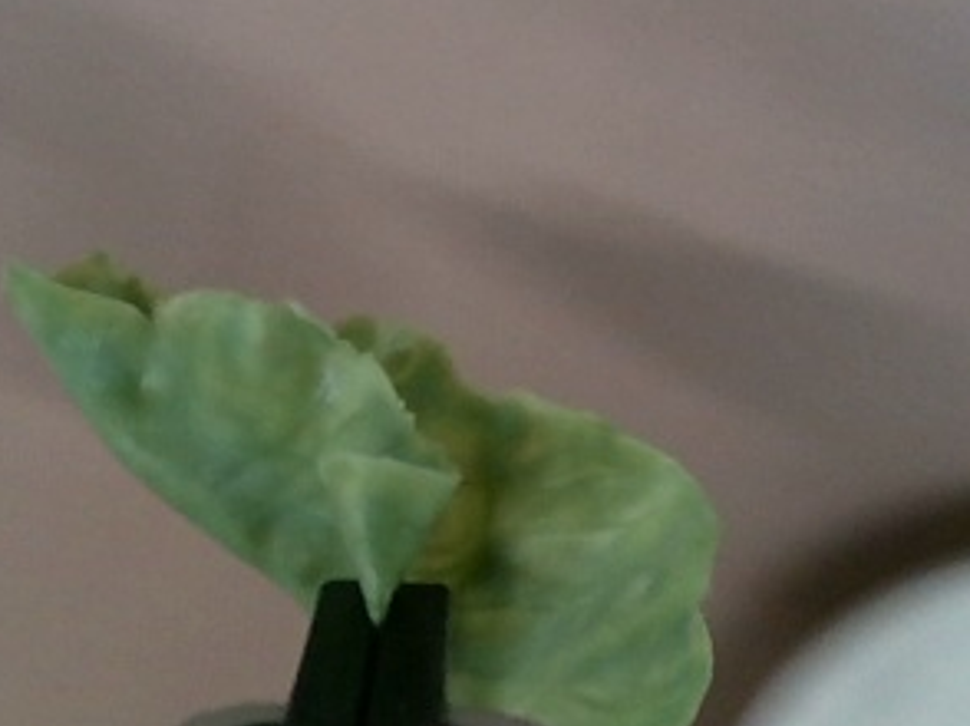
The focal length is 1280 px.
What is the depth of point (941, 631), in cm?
34.4
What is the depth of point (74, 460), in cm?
35.6
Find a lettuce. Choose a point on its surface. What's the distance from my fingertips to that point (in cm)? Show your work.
Where the fingertips would meet: pixel (382, 696), depth: about 16.4 cm
Lettuce: pixel (331, 453), depth: about 16.0 cm
Ahead = object depth - fingertip depth = 16.0 - 16.4 = -0.4 cm
Right of the fingertips: about -0.6 cm
Down from the fingertips: about -3.2 cm
Straight-line distance = sqrt(ahead^2 + right^2 + down^2) = sqrt((-0.4)^2 + (-0.6)^2 + (-3.2)^2) = 3.3 cm
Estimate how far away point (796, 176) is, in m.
0.316
